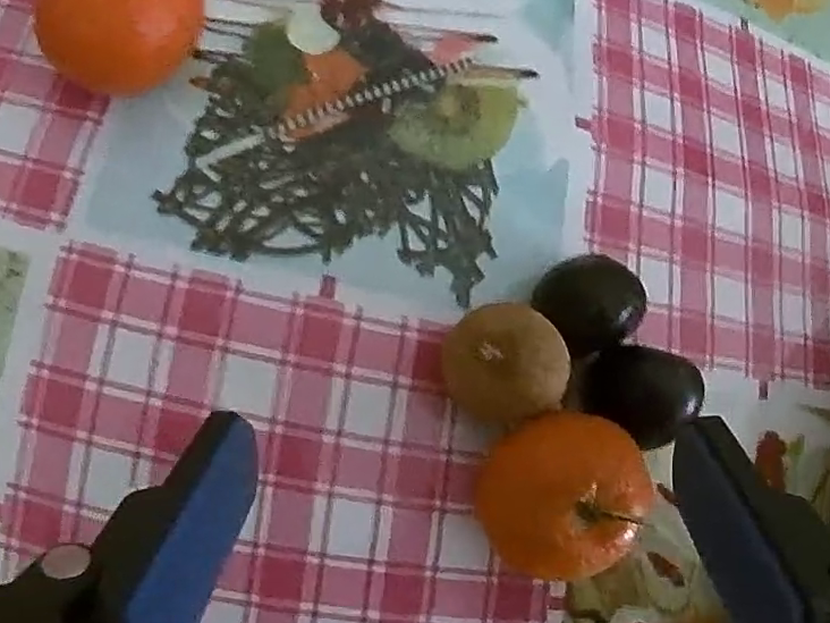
To separate the lone tangerine seen at (118, 8) from the brown kiwi by inserting the gripper between them, on which side of the lone tangerine seen at (118, 8) does it enter in the image, right or left?
Options: left | right
=> right
The arm sets a ruler down so it separates the brown kiwi from the lone tangerine seen at (118, 8). Which side of the ruler is the brown kiwi on in the image, right or left?
Options: left | right
=> right
When a scanner sweeps this picture from top to bottom, does it reach the lone tangerine seen at (118, 8) later than the brown kiwi?
Options: no | yes
=> no
